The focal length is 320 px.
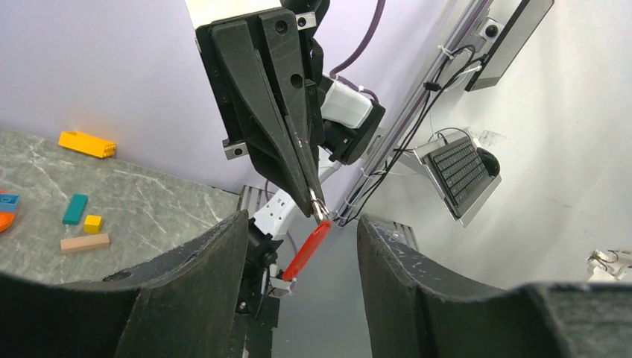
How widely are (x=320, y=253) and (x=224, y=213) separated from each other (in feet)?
0.880

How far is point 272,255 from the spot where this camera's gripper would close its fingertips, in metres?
0.491

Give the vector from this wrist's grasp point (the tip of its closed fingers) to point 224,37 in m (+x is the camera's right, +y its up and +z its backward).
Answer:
(-0.047, 0.101, -0.038)

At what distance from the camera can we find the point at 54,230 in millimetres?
608

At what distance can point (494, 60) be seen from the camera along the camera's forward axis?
22.99 inches

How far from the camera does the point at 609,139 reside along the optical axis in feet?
3.564

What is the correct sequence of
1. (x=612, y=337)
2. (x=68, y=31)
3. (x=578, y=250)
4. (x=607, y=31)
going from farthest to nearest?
(x=578, y=250) > (x=607, y=31) > (x=68, y=31) > (x=612, y=337)

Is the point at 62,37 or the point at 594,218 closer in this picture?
the point at 62,37

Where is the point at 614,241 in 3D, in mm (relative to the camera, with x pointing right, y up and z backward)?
(1366, -275, -1452)

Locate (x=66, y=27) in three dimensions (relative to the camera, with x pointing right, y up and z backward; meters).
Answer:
(-0.518, 0.320, -0.663)

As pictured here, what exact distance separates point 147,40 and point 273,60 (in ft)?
2.092

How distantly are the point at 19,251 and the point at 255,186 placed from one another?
0.529 m

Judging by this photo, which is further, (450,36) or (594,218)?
(594,218)

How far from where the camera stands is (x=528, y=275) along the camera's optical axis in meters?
1.589

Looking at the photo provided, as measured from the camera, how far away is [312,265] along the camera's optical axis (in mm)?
807

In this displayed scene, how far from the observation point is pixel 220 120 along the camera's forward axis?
80.5 cm

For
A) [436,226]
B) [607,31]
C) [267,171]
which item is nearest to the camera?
[267,171]

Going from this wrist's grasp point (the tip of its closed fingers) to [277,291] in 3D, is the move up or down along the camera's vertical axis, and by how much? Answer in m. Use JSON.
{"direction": "down", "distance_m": 0.222}

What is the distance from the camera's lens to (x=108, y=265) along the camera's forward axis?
23.66 inches

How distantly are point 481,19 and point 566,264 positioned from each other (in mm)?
1453

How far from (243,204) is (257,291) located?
28.8 centimetres

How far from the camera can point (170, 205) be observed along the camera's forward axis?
770 mm

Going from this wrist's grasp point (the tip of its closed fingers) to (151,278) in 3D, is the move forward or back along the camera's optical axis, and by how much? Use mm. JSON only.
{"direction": "back", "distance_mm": 76}

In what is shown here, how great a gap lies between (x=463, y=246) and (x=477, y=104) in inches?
27.47

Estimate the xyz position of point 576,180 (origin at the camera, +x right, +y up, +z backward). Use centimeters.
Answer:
(98.9, 0.3, -120.3)

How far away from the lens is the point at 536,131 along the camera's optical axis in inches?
41.32
